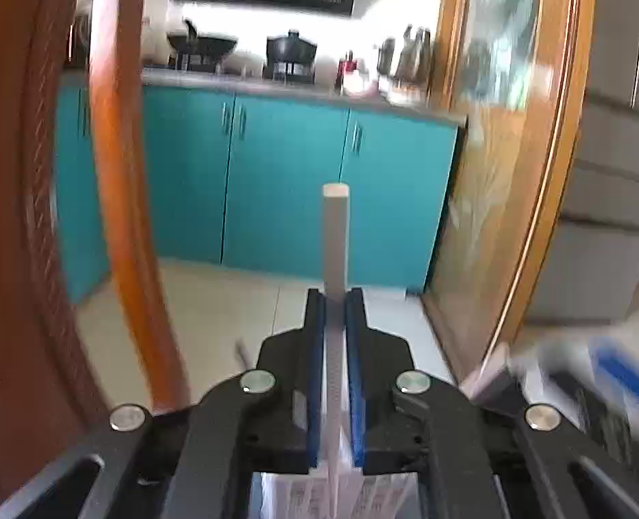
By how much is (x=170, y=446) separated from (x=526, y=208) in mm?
1060

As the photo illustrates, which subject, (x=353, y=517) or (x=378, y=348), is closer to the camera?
(x=378, y=348)

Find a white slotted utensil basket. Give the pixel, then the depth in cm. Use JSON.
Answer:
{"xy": [295, 514], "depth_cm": 33.0}

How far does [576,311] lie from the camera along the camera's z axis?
158.6cm

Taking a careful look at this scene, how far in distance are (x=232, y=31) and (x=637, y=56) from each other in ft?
5.833

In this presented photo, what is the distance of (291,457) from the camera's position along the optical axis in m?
0.077

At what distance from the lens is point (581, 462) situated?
0.201ft

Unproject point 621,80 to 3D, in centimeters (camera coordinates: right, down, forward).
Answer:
(116.2, -63.8, 117.7)

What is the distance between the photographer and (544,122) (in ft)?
2.942

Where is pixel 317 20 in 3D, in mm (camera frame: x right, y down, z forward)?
(-17, -1090, 1689)

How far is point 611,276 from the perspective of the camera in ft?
4.959

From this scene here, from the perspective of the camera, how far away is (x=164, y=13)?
1.632 metres

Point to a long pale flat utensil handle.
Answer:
(335,236)

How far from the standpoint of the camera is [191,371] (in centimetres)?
117.3

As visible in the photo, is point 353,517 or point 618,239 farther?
point 618,239

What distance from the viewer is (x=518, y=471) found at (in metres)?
0.072

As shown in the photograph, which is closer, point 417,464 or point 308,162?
point 417,464

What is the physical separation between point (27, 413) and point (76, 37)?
4.787 feet

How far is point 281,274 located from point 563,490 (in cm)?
164.7
